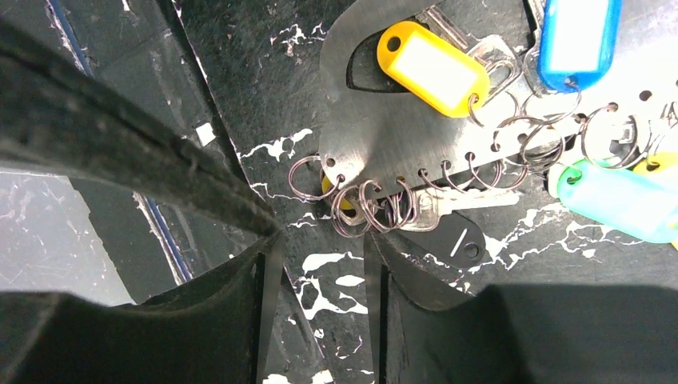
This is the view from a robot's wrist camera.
**Question:** Mirror this picture across its vertical midline: is the yellow key at (662,174) now right or left of centre?
**Answer:** Left.

**Question:** For someone standing opposite the camera and facing it, is the blue key at (580,20) to their right or left of the yellow tag at (441,75)?
**Answer:** Left.

**Question:** With x increasing to the right across the image, is the x-coordinate of the yellow tag at (441,75) greater than that of the yellow key at (662,174)?
**Answer:** No.

